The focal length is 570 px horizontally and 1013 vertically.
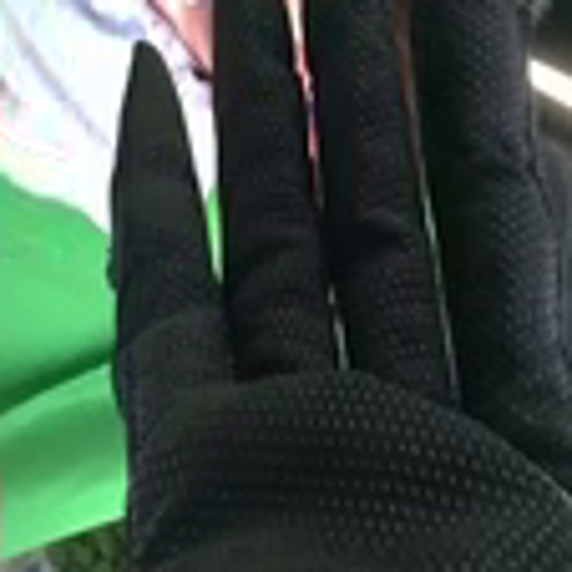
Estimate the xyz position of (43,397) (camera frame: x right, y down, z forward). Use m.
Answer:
(-0.608, 0.153, 1.502)

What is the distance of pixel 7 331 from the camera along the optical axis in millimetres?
1476

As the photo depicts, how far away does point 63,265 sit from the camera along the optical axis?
145.9 centimetres

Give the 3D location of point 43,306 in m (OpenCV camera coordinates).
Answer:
(-0.601, 0.025, 1.473)

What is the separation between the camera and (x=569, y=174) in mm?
2522

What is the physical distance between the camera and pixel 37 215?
142.8cm

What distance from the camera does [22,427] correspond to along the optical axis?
1514 mm

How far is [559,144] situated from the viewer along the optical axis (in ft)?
8.472

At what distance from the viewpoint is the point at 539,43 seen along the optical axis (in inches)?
109.68

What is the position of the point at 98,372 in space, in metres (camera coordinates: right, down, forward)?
(-0.474, 0.119, 1.510)

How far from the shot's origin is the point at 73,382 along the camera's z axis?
1.505 m

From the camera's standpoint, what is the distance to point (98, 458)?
154.7 cm
